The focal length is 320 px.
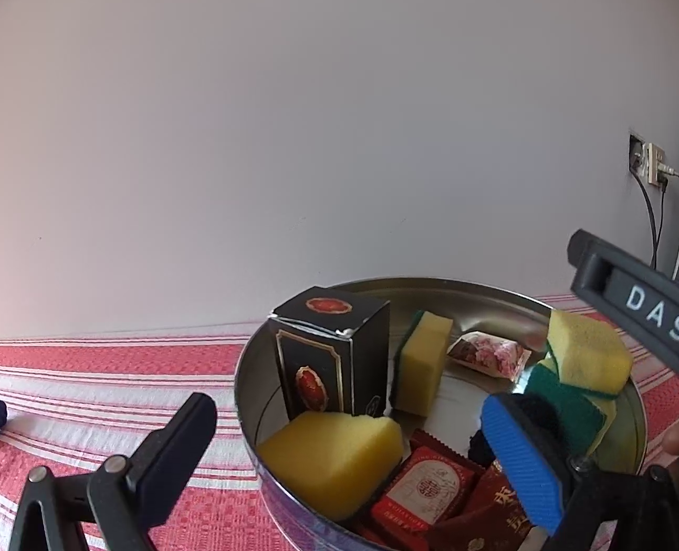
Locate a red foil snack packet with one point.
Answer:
[489,516]

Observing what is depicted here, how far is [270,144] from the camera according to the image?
27.9cm

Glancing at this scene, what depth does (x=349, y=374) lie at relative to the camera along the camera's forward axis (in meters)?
0.154

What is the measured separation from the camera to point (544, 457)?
0.203ft

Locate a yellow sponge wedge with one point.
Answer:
[331, 454]

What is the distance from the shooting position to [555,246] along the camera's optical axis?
0.384 meters

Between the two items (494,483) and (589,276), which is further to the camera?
(494,483)

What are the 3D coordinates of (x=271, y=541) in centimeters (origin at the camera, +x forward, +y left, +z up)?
(13.5, 4.1, -15.1)

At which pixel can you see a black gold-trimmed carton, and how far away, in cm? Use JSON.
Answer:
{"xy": [331, 353], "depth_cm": 15.4}

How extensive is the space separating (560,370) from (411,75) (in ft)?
0.958

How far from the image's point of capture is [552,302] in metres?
0.402

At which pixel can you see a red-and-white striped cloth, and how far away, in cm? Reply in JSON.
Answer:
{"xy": [94, 369], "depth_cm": 27.3}

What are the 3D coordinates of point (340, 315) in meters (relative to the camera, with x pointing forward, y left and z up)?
(0.167, 0.000, -0.021)

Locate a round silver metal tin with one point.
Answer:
[269,365]

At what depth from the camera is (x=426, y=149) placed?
1.008ft

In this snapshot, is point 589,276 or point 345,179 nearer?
point 589,276

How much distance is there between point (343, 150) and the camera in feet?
0.966

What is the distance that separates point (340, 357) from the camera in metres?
0.152

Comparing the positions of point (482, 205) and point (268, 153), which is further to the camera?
point (482, 205)

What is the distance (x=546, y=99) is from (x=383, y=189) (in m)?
0.260

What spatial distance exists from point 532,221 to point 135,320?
49.9cm

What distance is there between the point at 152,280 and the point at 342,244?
207 millimetres
